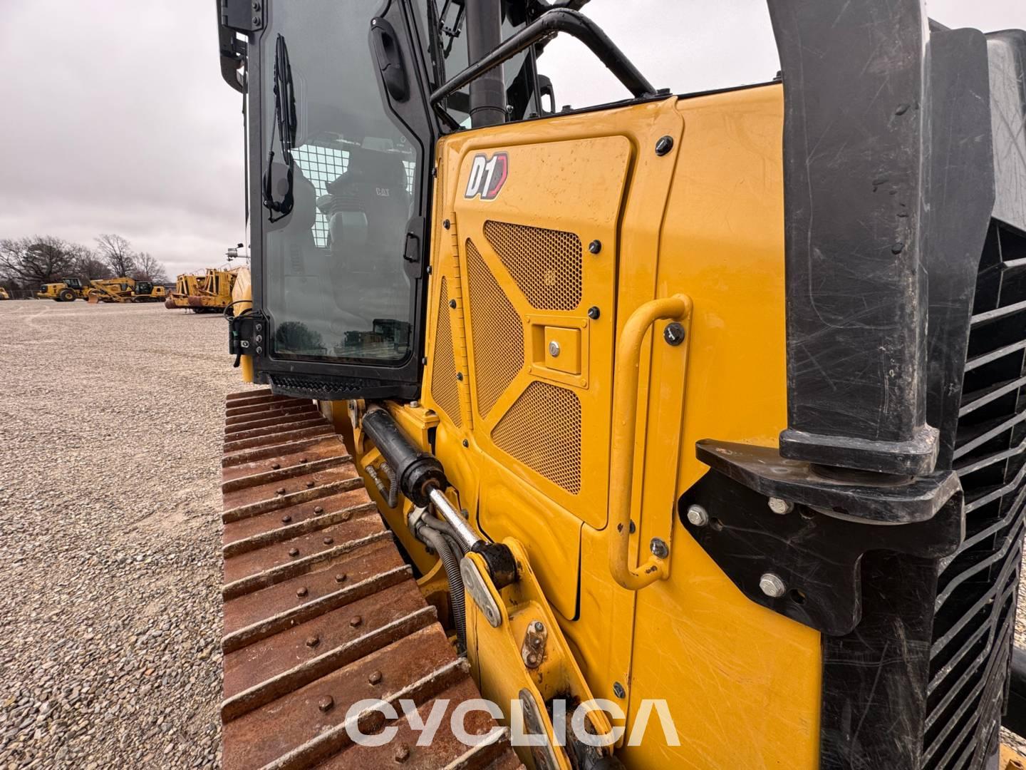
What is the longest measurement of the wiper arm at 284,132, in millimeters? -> It's about 503 millimeters long.
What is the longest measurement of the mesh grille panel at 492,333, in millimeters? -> It's about 340 millimeters long.
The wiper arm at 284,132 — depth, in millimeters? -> Its depth is about 1661 millimeters.
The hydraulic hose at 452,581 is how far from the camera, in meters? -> Around 1.352 meters.
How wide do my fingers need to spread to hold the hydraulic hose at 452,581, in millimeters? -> 32 millimeters, roughly.
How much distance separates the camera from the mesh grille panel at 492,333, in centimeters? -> Roughly 119.3 centimeters from the viewpoint.
